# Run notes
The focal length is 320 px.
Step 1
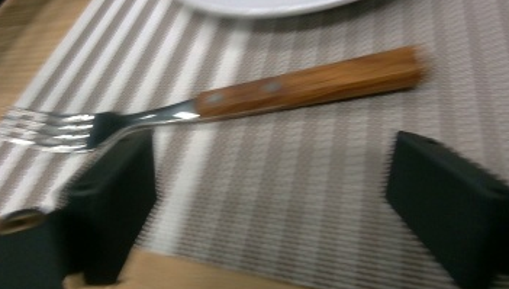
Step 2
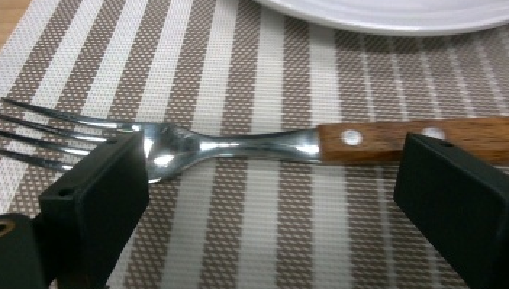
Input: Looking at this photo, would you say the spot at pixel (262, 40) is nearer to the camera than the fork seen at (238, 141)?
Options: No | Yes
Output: No
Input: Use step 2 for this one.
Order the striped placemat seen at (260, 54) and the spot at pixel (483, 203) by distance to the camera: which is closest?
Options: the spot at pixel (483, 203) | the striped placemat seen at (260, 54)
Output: the spot at pixel (483, 203)
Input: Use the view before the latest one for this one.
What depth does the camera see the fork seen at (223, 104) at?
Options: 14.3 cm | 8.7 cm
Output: 14.3 cm
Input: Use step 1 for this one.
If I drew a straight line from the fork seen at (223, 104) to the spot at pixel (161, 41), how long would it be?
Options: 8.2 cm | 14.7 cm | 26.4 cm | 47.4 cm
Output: 8.2 cm
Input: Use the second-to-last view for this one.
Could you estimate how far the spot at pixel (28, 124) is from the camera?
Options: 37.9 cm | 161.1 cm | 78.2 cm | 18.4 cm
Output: 18.4 cm
